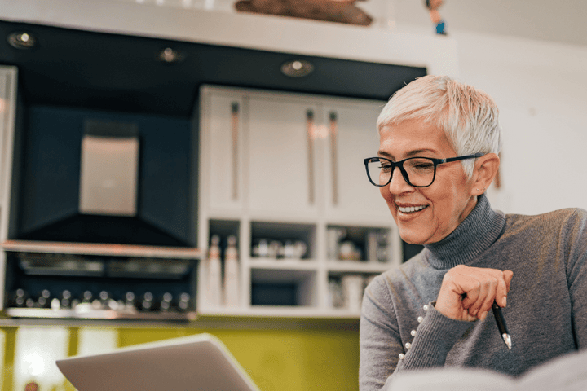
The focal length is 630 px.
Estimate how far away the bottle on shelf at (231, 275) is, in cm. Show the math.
Edge pixels: (232, 235), (231, 307)
Actual size ≈ 33.4 cm
Apparent size = √((232 − 231)² + (307 − 235)²) = 72 px
Distance = focal length × actual size ÷ apparent size = 630 × 33.4 ÷ 72 = 292.2 cm
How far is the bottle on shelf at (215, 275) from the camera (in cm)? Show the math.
Edge pixels: (214, 234), (214, 306)
Actual size ≈ 32.8 cm
Apparent size = 306 − 234 = 72 px
Distance = focal length × actual size ÷ apparent size = 630 × 32.8 ÷ 72 = 287.0 cm
